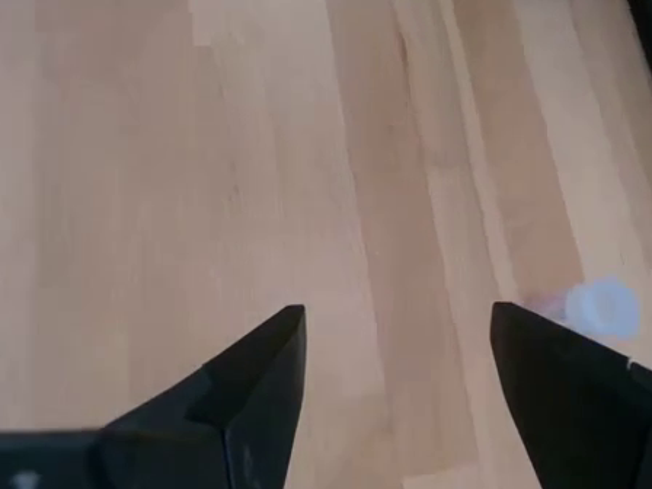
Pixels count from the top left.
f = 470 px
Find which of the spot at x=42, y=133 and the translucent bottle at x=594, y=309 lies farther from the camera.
the spot at x=42, y=133
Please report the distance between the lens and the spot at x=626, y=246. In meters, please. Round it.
0.31 m
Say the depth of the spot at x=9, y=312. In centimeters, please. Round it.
27 cm
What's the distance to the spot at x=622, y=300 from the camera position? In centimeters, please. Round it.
23 cm
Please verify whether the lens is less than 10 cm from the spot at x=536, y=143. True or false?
false
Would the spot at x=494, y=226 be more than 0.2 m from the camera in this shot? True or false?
true
